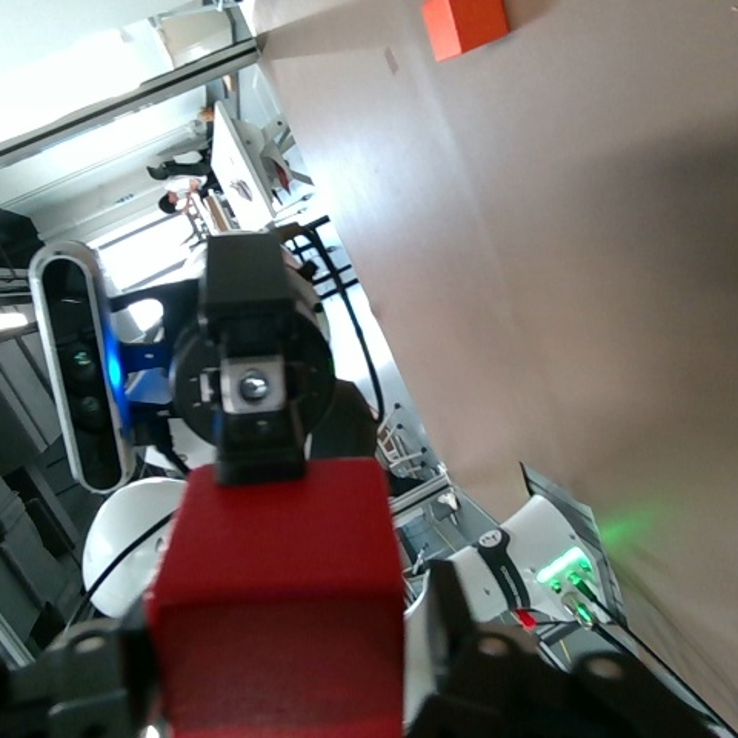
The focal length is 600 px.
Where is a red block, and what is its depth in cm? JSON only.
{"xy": [274, 600], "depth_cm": 12.2}
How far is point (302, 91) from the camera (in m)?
1.170
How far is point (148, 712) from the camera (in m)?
0.122
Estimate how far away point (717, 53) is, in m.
0.340
